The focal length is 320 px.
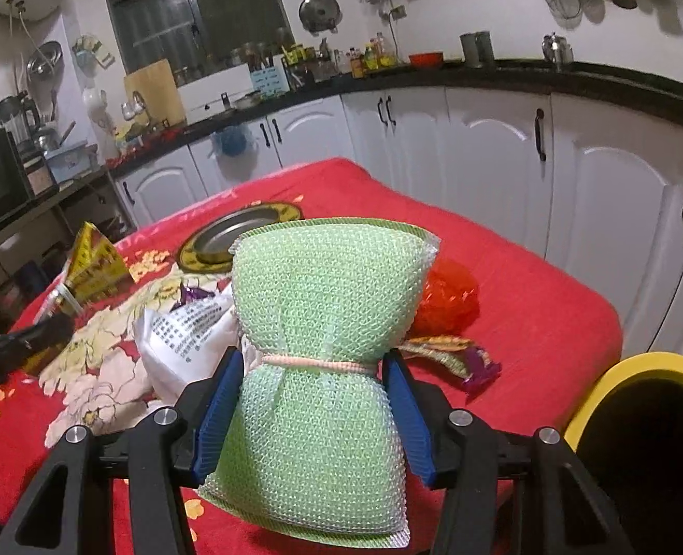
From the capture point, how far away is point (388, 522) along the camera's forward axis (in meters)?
0.08

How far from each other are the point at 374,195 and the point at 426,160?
2.531ft

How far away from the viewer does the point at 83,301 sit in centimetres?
17.2

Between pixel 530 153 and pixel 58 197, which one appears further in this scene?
pixel 58 197

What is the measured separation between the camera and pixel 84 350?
0.935 feet

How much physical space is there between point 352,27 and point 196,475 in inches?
97.14

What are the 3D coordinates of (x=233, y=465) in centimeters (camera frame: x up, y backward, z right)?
(-6.8, -9.5, -3.7)

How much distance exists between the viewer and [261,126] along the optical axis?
143.2 cm

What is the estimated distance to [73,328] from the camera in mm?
161

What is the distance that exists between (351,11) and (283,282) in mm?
2432

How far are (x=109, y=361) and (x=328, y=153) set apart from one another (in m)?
1.55

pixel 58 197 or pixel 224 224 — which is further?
pixel 58 197

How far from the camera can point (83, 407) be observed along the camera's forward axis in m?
0.22

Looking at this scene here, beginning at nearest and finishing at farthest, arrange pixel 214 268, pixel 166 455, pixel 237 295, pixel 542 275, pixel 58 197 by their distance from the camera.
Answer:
pixel 166 455 → pixel 237 295 → pixel 542 275 → pixel 214 268 → pixel 58 197

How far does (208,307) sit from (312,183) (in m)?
0.40

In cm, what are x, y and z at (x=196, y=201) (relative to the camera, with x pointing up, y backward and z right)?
(39.1, -147.0, -73.2)

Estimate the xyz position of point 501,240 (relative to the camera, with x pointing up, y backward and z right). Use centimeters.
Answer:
(4.0, -31.7, 17.6)

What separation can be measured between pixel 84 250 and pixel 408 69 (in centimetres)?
124.2

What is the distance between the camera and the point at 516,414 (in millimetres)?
170

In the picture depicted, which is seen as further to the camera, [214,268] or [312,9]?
[312,9]

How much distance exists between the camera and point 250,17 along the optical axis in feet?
5.12

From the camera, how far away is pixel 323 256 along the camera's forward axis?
0.12m

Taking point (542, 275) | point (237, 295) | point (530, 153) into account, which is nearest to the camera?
point (237, 295)
